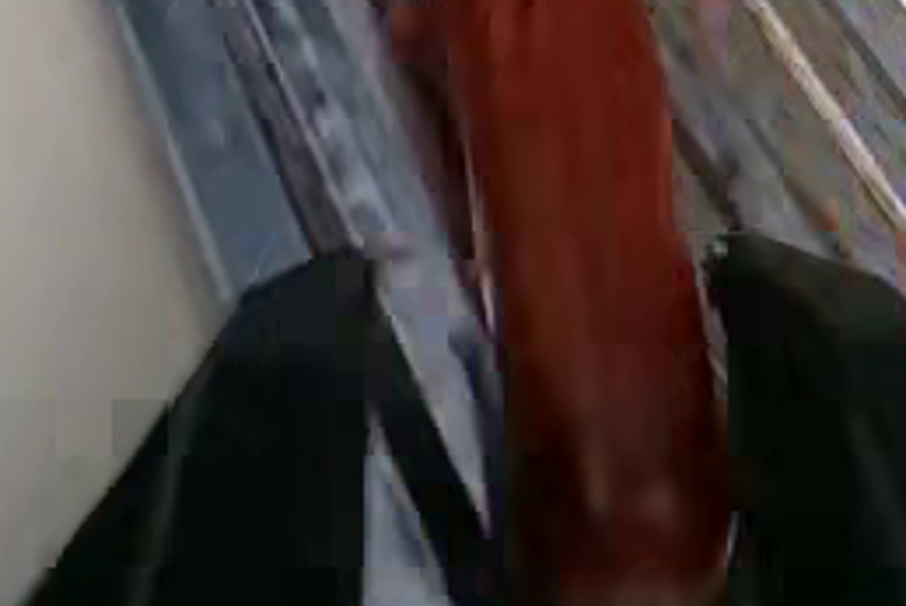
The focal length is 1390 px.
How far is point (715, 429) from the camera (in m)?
0.093
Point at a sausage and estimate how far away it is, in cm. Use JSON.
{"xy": [617, 474], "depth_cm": 9.0}
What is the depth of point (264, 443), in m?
0.080
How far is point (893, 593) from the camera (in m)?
0.065
